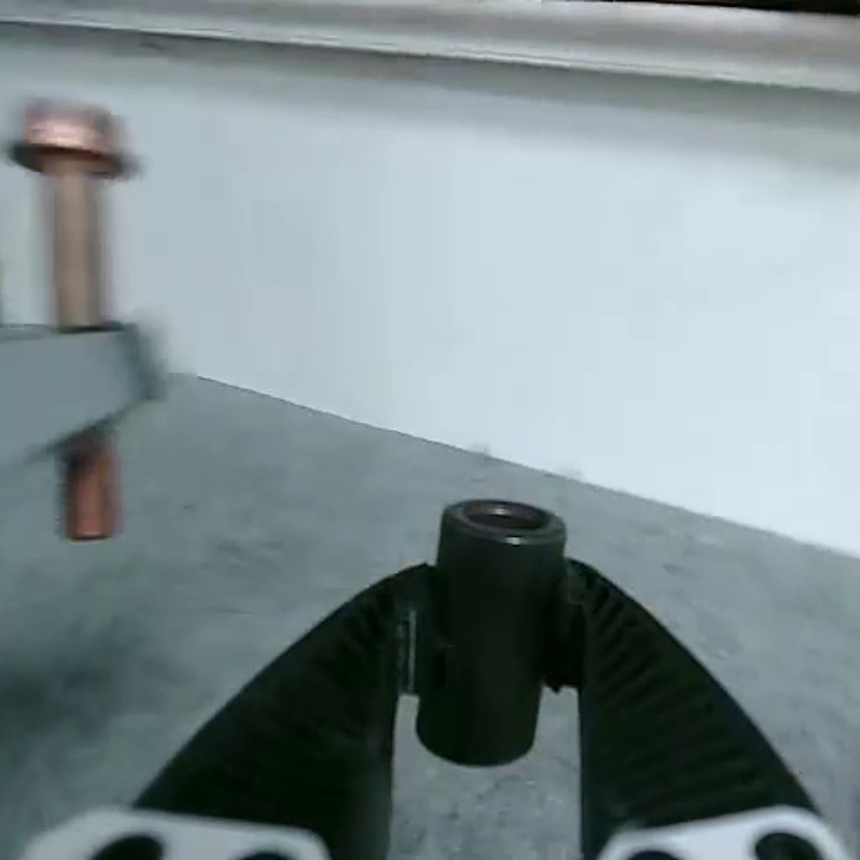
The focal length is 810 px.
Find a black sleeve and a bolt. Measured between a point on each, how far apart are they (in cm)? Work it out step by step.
Black sleeve: at (497, 619), depth ≈ 11.2 cm
Bolt: at (74, 305), depth ≈ 13.9 cm
Offset across the image ≈ 8.8 cm
Depth offset = 13.9 - 11.2 = 2.7 cm
Straight-line distance = sqrt(offset across the image^2 + depth offset^2) = sqrt(8.8^2 + 2.7^2) = 9.2 cm
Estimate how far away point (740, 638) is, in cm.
37.1
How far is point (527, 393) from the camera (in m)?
0.503
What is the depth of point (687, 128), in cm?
41.3
